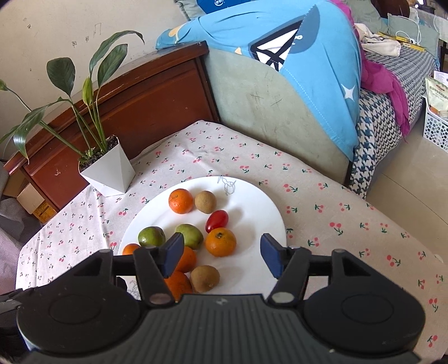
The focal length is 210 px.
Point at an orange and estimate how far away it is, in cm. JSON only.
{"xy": [220, 243], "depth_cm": 19.9}
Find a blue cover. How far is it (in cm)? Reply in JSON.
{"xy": [307, 39], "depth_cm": 18.6}
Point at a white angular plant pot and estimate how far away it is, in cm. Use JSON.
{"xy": [111, 175], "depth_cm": 32.4}
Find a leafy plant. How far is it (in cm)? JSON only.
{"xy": [61, 72], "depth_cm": 25.4}
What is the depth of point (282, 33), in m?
0.207
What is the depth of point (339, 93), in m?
0.207
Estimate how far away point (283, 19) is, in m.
0.191
